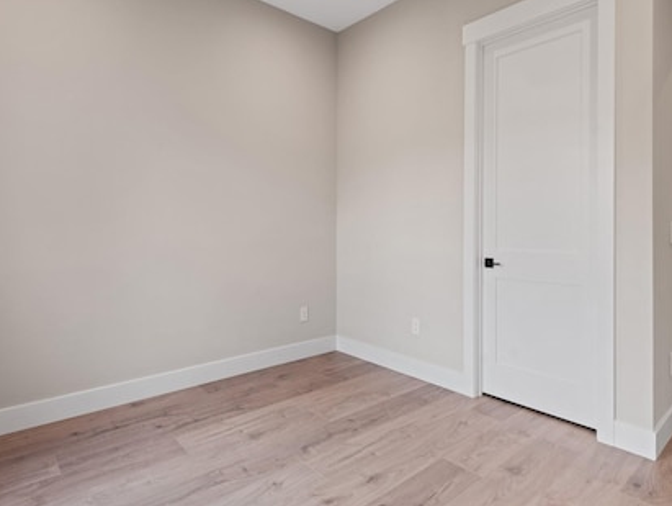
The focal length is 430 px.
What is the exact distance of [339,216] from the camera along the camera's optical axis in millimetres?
3914

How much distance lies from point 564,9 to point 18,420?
12.4 feet

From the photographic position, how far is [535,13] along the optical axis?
2.44m

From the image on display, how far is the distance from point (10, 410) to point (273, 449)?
147 cm

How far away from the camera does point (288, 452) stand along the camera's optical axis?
2.21m

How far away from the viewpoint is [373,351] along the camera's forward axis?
3.61 meters

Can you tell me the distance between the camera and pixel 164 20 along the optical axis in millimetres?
2776

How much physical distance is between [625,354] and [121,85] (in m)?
3.26

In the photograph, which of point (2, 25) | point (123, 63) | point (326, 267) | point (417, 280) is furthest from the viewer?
point (326, 267)

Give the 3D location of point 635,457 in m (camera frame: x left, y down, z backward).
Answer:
(-1.46, 0.99, -2.17)

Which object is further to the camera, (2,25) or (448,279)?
(448,279)

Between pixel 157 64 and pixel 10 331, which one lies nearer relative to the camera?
pixel 10 331

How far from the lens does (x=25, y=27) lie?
226cm

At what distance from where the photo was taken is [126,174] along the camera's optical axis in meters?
2.66

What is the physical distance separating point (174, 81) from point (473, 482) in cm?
293

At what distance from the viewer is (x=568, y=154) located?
7.96ft

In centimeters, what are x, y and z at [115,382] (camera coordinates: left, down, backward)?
(140, 81, -269)

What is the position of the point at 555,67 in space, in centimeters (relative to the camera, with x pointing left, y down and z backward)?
(-127, -108, -246)

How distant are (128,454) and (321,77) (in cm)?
316

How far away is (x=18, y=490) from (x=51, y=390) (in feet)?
2.27

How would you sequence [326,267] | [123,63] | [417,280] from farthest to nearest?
[326,267] → [417,280] → [123,63]

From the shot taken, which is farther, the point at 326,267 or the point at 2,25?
the point at 326,267

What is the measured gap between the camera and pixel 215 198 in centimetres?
309
